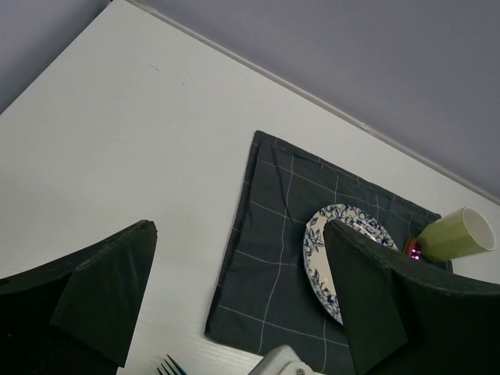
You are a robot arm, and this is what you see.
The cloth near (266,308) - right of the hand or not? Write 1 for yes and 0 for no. 1
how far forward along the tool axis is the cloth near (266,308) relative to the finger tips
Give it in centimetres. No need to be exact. It's 6 centimetres.
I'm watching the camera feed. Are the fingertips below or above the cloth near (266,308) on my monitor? In the camera image, the fingertips are above the cloth near (266,308).
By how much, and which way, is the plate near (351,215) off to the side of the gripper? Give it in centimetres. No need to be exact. Roughly 19 centimetres to the right.
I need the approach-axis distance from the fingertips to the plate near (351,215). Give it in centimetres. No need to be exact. About 23 centimetres, forward only.
